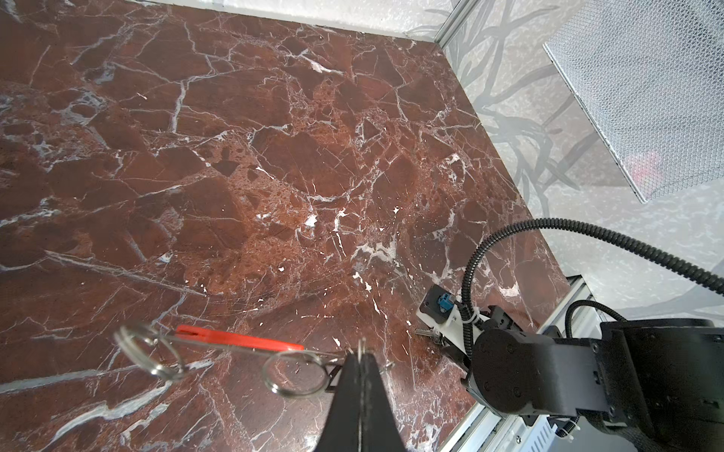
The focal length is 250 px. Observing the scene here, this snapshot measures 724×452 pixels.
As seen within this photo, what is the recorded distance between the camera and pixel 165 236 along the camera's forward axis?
0.284 meters

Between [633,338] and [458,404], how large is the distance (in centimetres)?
26.0

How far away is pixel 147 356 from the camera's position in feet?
0.795

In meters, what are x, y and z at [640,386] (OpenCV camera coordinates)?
(0.198, 0.107, 0.179)

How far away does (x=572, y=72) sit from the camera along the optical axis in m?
0.492

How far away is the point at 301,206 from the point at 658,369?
1.211 ft

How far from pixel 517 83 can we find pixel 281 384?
800mm

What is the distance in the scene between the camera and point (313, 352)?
0.306 metres

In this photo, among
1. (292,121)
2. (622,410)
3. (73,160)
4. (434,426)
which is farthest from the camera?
(292,121)

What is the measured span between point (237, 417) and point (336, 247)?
21.1 cm

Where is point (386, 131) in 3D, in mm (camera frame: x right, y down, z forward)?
(51, -174, 505)

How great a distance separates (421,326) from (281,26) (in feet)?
1.819

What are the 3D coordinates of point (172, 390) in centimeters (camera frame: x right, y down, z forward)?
(-18.2, 15.0, 24.6)

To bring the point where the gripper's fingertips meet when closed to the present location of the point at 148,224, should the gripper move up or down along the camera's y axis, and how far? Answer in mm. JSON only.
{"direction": "up", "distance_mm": 52}

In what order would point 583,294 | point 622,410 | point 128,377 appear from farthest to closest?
point 583,294, point 128,377, point 622,410

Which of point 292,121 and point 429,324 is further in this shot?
point 292,121

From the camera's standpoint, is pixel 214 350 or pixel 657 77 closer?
pixel 214 350

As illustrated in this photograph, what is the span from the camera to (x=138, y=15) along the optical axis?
0.356 metres

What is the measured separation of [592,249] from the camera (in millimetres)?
615

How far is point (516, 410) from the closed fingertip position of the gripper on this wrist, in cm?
16.9

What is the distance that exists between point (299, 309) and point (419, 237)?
23.8 centimetres

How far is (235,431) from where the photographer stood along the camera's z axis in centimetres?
25.6

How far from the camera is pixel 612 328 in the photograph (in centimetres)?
20.4

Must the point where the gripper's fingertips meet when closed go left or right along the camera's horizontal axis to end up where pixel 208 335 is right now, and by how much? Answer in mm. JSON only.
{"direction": "left", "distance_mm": 159}

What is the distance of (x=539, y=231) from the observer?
638 millimetres

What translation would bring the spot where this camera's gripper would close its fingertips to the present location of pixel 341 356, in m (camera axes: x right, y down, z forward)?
(-0.024, 0.105, 0.227)

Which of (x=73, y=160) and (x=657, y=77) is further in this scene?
(x=657, y=77)
